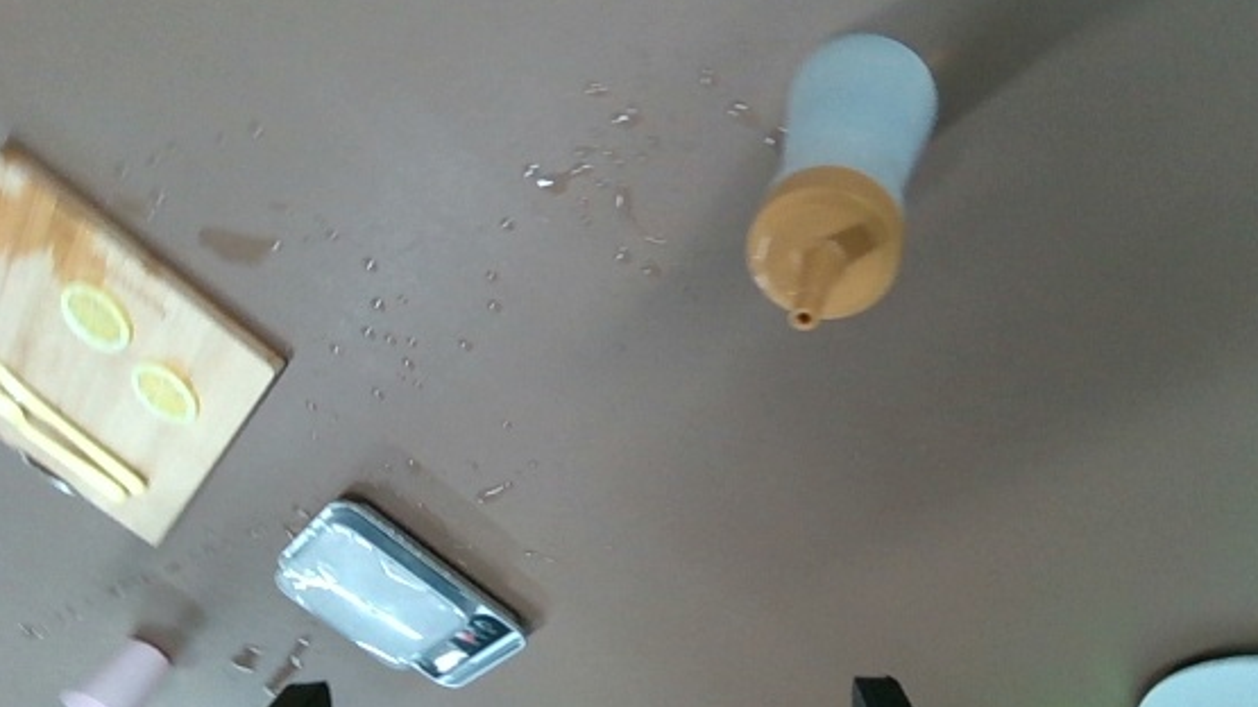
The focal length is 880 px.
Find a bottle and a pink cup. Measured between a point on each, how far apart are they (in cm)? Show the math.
Bottle: at (826, 236), depth ≈ 30.3 cm
Pink cup: at (107, 705), depth ≈ 94.5 cm
Offset across the image ≈ 77.2 cm
Depth offset = 94.5 - 30.3 = 64.2 cm
Distance = sqrt(offset across the image^2 + depth offset^2) = sqrt(77.2^2 + 64.2^2) = 100.4 cm
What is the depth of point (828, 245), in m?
0.303
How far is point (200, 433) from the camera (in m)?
0.714
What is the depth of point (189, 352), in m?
0.658
